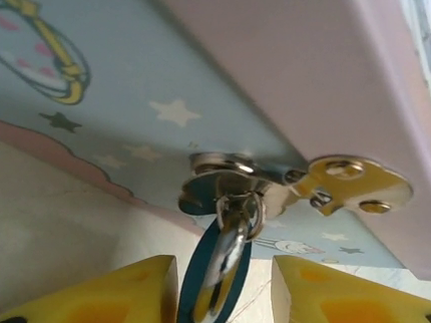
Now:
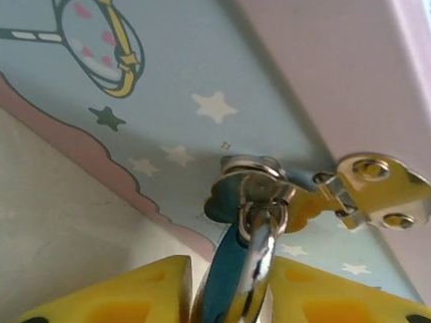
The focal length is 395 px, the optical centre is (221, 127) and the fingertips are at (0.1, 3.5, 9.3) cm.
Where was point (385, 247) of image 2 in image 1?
[362, 224]
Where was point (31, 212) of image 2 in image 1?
out of view
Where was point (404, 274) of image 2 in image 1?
[382, 243]
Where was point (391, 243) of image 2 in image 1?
[368, 223]
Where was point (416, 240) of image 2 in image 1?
[392, 220]
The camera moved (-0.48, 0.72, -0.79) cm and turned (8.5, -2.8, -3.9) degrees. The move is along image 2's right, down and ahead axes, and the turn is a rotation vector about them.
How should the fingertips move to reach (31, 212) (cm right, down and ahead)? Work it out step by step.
In image 1: out of view, so can't triangulate
Estimated depth ≈ 7.9 cm
Right of the camera = (x - centre x) * depth / focal length = (31 - 221) * 7.9 / 395 = -3.8 cm
Down from the camera = (y - centre y) * depth / focal length = (212 - 127) * 7.9 / 395 = 1.7 cm
Offset = (right, down, depth) - fingertips = (-3.8, 1.7, 7.9) - (0.1, 3.5, 9.3) = (-3.9, -1.8, -1.4) cm
Is that point where the fingertips would close? no
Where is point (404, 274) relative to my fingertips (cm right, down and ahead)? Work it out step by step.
In image 1: (382, 243)
Lens distortion: small
Without the rotation = (382, 243) rotated by (-8.5, 2.8, 3.9) degrees = (404, 326)
Parallax in y = 326 - 274 = 52 px
Pixels from centre = 326 - 127 = 199 px
Depth = (focal length * move down - pixels from centre * move ahead) / parallax = (395 * 0.72 - 199 * (-0.79)) / 52 = (284.4 - (-157.21)) / 52 = 441.61 / 52 = 8.5 cm
Right of the camera = (x - centre x) * depth / focal length = (404 - 221) * 8.5 / 395 = 3.9 cm
Down from the camera = (y - centre y) * depth / focal length = (274 - 127) * 8.5 / 395 = 3.2 cm
Offset = (right, down, depth) - fingertips = (3.9, 3.2, 8.5) - (0.1, 3.5, 9.3) = (3.8, -0.3, -0.8) cm
Is that point where the fingertips would close? maybe
